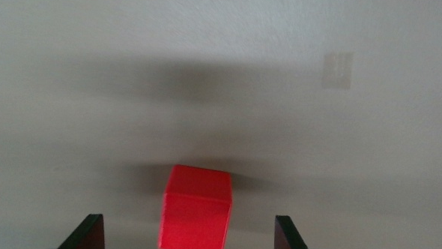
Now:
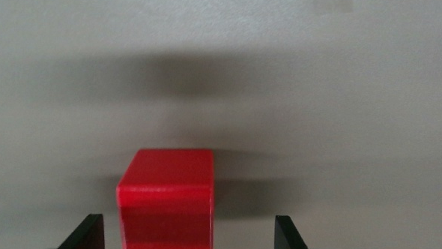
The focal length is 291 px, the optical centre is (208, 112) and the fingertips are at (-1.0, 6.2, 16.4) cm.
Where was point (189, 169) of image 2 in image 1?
[215, 184]
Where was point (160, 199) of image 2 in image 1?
[192, 206]
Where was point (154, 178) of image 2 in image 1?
[189, 190]
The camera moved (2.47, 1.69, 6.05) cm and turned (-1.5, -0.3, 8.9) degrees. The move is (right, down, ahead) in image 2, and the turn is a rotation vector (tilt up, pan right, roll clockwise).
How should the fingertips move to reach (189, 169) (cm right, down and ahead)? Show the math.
Match in image 1: (215, 184)
Lens distortion: small
Corrected for the turn = (215, 184) rotated by (1.5, 0.3, -8.9) degrees = (227, 174)
Disparity in x = 227 - 189 = 38 px
Pixels from centre = 227 - 208 = 19 px
Depth = (focal length * move right - pixels from centre * move ahead) / disparity = (291 * 2.47 - 19 * 6.05) / 38 = (718.77 - 114.95) / 38 = 603.82 / 38 = 15.9 cm
Right of the camera = (x - centre x) * depth / focal length = (189 - 208) * 15.9 / 291 = -1.0 cm
Down from the camera = (y - centre y) * depth / focal length = (169 - 112) * 15.9 / 291 = 3.1 cm
Offset = (right, down, depth) - fingertips = (-1.0, 3.1, 15.9) - (-1.0, 6.2, 16.4) = (0.0, -3.1, -0.5) cm
Would closing now pinch that exact spot? no
